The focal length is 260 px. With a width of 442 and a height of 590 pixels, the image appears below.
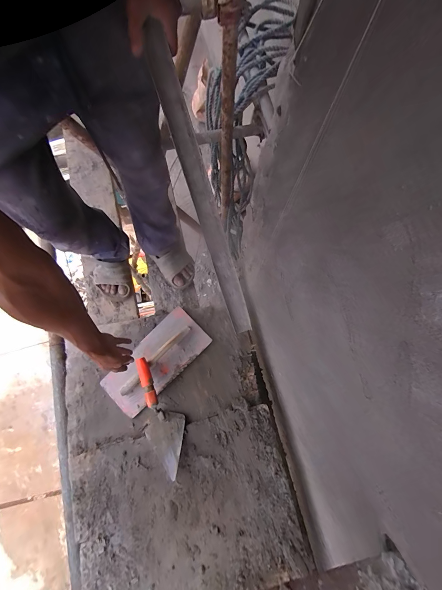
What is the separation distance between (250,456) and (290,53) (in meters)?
0.91

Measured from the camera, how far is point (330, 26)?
27.1 centimetres

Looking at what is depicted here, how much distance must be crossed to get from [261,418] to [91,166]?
108.0 centimetres

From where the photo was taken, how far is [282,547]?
68.1 centimetres

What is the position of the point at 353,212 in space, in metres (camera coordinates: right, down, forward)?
(0.155, -0.096, 0.308)

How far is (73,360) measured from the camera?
79.5 cm

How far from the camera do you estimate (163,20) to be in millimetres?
380

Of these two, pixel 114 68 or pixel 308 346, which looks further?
pixel 308 346

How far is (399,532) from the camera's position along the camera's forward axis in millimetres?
369

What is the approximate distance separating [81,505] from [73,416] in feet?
0.72

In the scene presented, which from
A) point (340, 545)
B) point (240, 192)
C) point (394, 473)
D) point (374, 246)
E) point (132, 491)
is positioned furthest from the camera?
point (240, 192)

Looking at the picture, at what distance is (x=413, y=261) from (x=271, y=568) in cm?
84.5

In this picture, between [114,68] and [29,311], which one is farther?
[114,68]

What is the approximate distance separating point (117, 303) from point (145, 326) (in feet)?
0.40

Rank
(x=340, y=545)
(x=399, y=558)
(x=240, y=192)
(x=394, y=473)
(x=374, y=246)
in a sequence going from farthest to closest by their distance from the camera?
1. (x=240, y=192)
2. (x=340, y=545)
3. (x=399, y=558)
4. (x=394, y=473)
5. (x=374, y=246)

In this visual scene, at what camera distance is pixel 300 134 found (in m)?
0.38

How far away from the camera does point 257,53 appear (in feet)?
3.47

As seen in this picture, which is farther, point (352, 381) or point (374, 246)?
point (352, 381)

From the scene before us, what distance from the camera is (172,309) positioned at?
87.3cm

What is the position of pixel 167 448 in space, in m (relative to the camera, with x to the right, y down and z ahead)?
(-0.146, 0.418, 0.714)

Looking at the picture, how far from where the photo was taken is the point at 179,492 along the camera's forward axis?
707mm

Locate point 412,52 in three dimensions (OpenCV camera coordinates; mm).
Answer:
(147, -185, 201)

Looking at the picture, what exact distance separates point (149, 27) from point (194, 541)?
106.6cm
